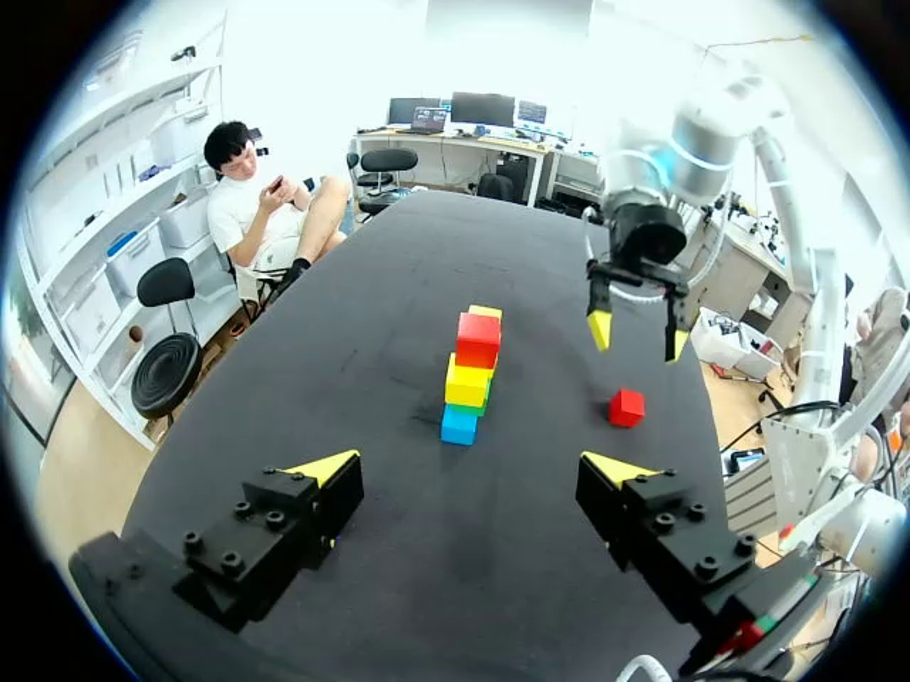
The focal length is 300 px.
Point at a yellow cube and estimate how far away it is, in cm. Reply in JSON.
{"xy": [465, 382], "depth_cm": 22.1}
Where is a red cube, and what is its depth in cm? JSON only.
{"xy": [478, 330], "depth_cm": 21.7}
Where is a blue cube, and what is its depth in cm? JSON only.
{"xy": [459, 425], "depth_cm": 26.0}
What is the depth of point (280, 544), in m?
0.05
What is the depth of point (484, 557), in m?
0.21
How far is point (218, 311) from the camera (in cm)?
122.2
